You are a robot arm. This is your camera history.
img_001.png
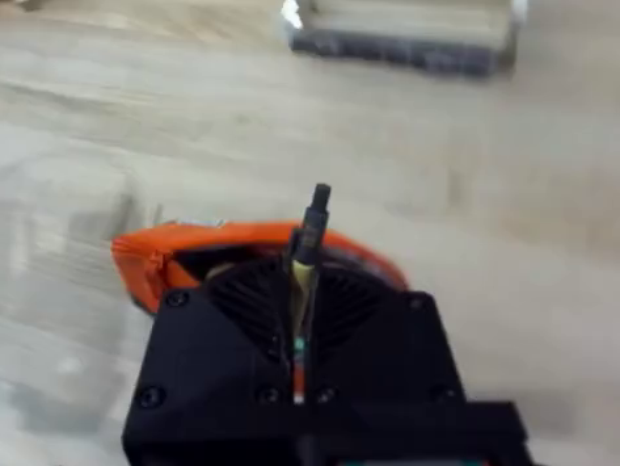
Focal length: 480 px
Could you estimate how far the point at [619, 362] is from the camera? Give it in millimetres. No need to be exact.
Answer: 363
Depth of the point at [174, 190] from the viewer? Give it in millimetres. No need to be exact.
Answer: 445
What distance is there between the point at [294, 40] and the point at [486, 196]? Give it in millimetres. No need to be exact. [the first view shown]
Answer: 234
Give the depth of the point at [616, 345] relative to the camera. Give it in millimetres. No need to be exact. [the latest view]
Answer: 367
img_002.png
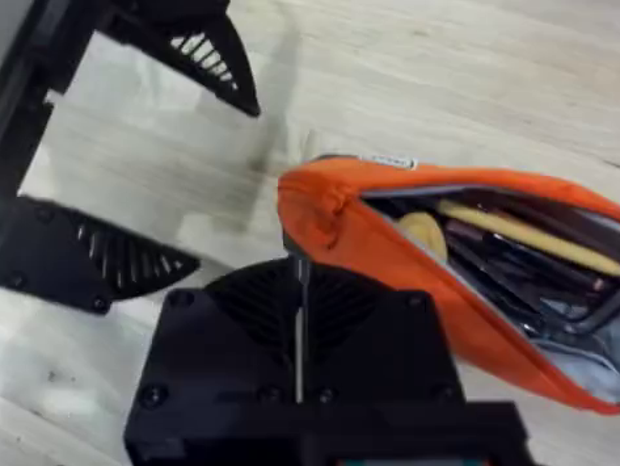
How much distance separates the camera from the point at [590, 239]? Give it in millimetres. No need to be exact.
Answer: 281
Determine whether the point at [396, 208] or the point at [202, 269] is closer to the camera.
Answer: point at [396, 208]
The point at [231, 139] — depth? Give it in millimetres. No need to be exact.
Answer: 372
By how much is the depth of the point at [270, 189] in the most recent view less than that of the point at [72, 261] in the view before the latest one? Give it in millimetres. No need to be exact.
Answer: 71
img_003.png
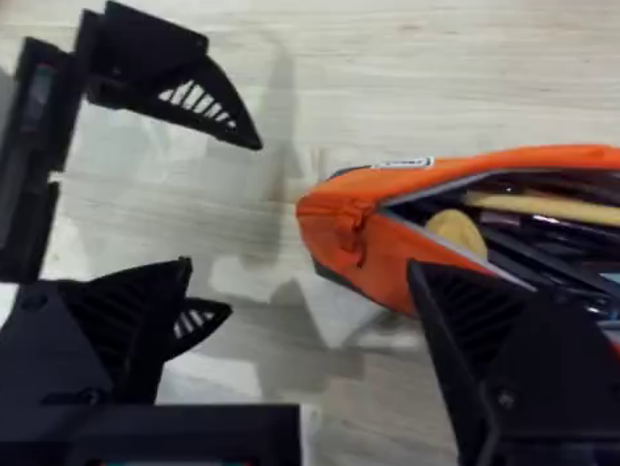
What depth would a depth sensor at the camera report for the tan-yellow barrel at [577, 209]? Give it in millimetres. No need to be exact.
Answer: 271
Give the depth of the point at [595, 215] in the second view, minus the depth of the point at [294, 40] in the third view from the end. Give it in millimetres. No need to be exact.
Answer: -220
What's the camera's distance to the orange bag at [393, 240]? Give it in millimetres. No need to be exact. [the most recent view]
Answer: 246
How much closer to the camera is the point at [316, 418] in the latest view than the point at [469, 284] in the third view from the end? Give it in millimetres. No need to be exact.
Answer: 68
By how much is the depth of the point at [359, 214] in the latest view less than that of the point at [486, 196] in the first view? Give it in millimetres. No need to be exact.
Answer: 167
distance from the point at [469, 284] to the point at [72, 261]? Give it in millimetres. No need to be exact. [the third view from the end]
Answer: 348
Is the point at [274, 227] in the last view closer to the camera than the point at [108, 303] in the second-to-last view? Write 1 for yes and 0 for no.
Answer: 0
